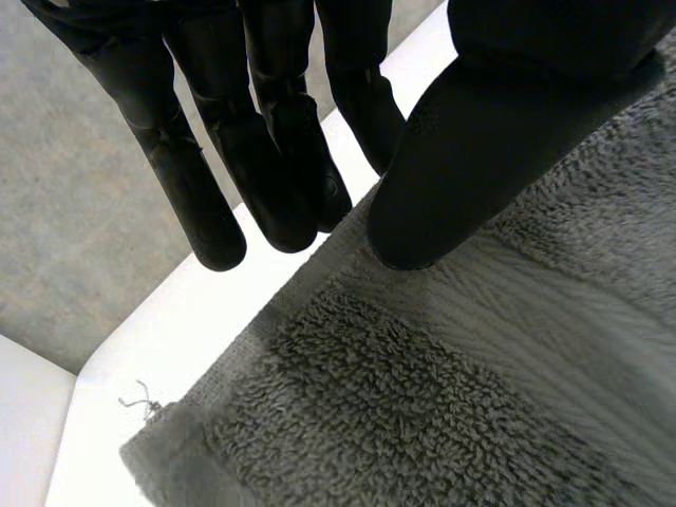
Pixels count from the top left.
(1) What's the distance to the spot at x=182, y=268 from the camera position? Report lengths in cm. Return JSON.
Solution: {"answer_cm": 64.2}
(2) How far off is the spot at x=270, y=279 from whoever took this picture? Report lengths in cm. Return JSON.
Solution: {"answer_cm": 45.7}
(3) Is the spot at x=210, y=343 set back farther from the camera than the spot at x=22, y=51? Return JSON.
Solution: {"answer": false}
